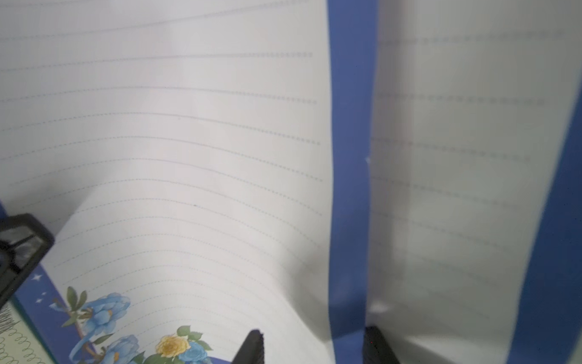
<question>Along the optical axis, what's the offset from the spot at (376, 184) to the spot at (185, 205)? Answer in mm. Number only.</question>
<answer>50</answer>
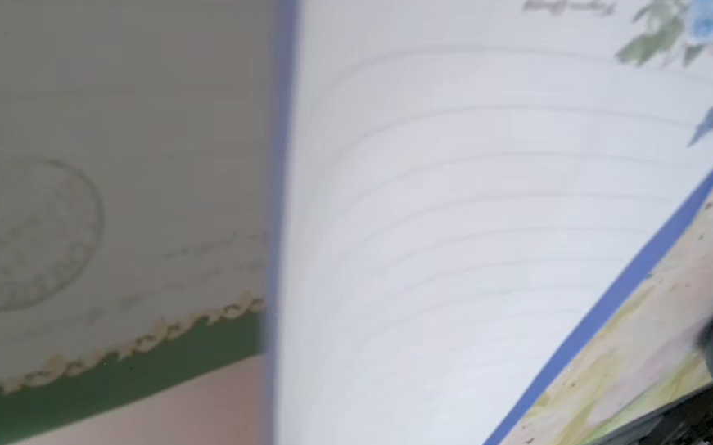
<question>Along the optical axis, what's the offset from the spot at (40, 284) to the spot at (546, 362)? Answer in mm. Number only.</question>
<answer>133</answer>
